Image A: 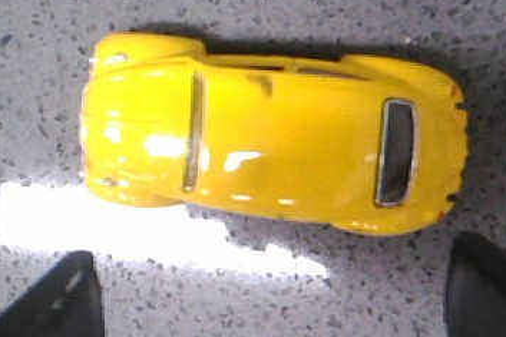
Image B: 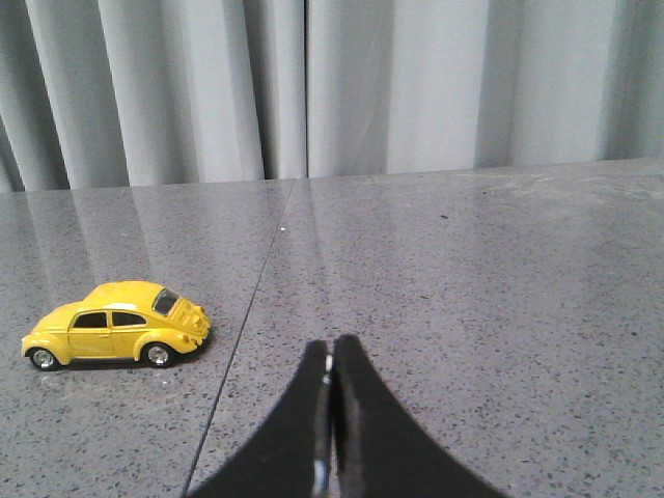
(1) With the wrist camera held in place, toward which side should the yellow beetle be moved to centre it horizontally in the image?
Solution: right
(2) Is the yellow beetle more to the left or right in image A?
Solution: right
